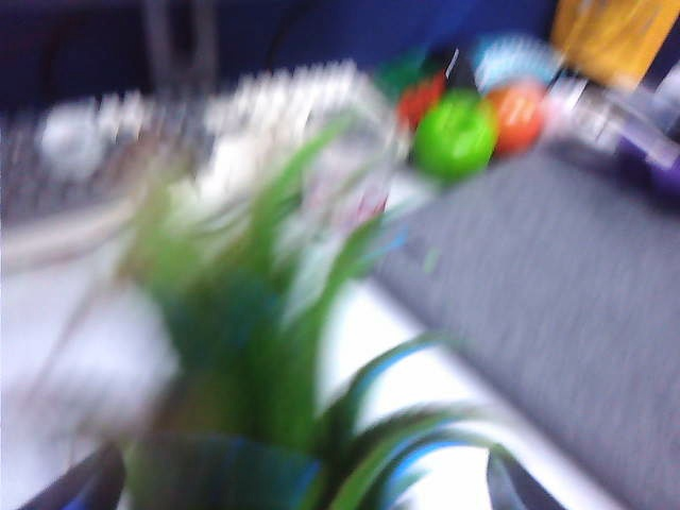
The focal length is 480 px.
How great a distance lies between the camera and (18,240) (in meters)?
0.354

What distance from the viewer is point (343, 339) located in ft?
1.088

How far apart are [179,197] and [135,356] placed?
139 mm

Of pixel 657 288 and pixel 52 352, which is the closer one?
pixel 52 352

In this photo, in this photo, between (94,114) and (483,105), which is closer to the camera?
(94,114)

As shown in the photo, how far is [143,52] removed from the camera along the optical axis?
46.4cm

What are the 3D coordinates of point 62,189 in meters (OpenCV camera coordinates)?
(-0.219, -0.051, 0.371)

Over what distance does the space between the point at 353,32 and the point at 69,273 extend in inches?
16.65

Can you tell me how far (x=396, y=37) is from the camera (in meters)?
0.623

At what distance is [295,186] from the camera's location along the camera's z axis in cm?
41.7

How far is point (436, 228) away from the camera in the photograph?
1.294 ft

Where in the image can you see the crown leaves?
(287, 352)

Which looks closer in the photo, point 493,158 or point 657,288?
point 657,288

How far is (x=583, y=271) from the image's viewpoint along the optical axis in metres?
0.376

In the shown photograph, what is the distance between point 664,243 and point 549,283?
129 millimetres

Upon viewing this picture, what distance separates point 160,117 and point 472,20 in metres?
0.454

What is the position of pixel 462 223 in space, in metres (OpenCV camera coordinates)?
(0.095, -0.027, 0.403)

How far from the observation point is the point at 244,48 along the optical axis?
53.1cm
